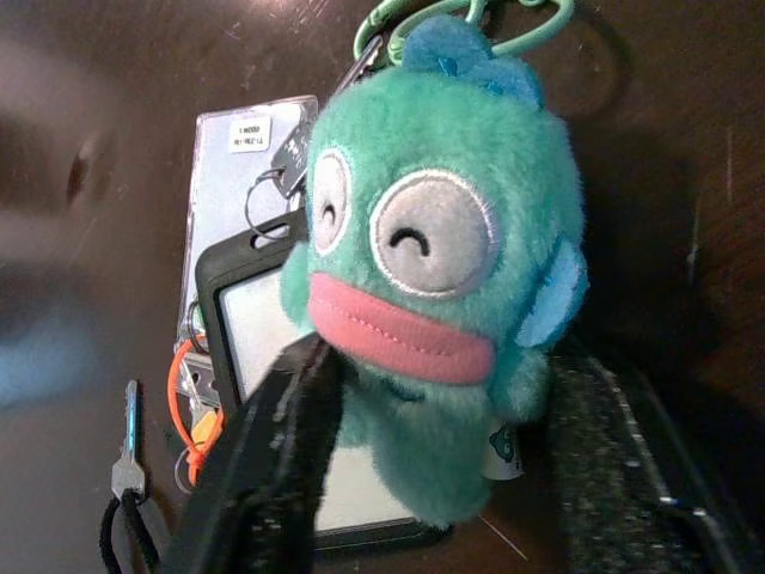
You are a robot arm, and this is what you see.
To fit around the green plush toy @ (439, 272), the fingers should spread 5.1 centimeters.
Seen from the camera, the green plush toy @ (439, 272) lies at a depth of 8.3 centimeters.
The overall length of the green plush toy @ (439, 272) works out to 8.7 centimeters.
